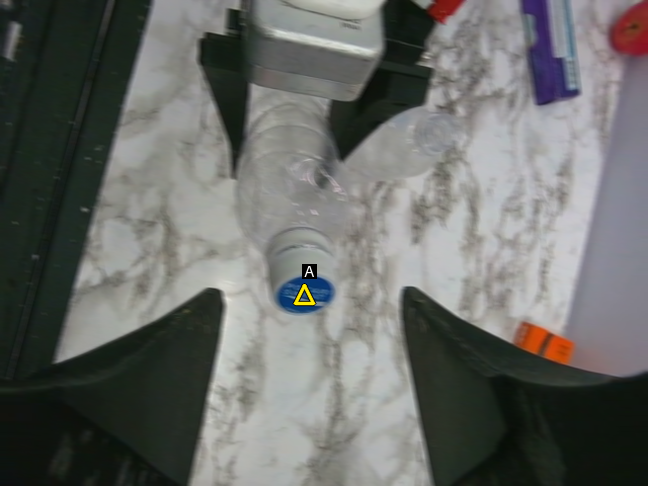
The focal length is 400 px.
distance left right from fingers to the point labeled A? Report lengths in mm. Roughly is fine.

Left 3 mm.

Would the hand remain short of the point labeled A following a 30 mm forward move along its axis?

No.

